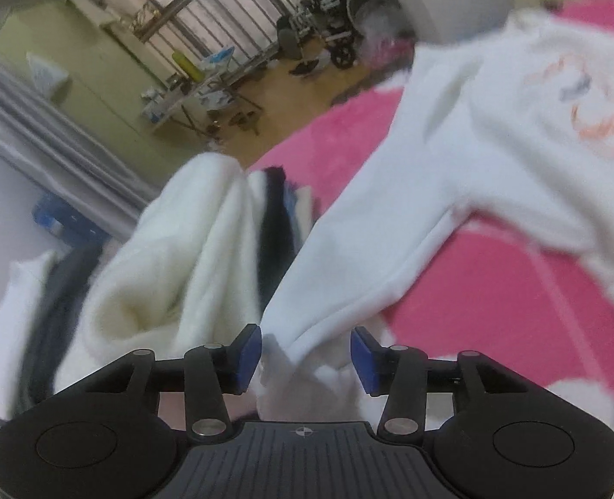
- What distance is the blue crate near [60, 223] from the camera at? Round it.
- 112 centimetres
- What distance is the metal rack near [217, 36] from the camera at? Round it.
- 228 centimetres
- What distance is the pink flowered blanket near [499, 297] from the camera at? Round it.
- 19 centimetres
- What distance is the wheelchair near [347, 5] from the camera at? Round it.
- 131 centimetres
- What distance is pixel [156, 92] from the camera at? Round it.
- 159 centimetres
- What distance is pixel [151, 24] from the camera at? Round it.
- 204 centimetres
